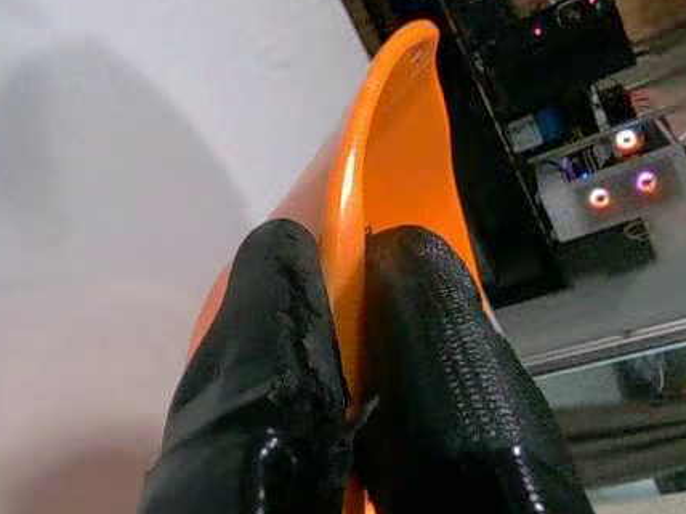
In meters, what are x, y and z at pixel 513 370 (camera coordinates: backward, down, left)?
(-0.067, 0.011, -0.017)

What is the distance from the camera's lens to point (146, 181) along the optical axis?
277 millimetres

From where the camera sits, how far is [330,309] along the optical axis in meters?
0.07

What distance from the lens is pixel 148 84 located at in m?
0.30

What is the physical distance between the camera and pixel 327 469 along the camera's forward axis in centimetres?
6.4

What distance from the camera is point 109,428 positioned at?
0.700 feet

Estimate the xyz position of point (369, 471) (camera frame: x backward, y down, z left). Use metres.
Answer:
(-0.072, 0.023, -0.003)

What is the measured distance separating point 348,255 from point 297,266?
0.01 metres

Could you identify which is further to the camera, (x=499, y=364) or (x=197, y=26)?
(x=197, y=26)

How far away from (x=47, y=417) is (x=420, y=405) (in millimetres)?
162

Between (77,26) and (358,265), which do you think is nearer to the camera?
(358,265)

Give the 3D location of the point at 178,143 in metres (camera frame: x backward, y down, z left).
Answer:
(-0.311, -0.055, 0.080)

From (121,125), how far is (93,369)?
11.1cm

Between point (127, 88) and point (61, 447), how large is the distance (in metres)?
0.16

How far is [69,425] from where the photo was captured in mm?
199

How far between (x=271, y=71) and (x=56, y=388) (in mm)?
315

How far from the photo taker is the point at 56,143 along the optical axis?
232mm

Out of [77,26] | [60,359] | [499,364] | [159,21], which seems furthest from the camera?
[159,21]

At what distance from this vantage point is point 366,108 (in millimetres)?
105

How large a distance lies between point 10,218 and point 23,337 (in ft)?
0.13

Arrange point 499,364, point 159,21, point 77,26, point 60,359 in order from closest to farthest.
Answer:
point 499,364 → point 60,359 → point 77,26 → point 159,21

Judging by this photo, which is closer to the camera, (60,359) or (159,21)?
(60,359)

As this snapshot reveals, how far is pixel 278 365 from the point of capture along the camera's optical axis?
0.204ft
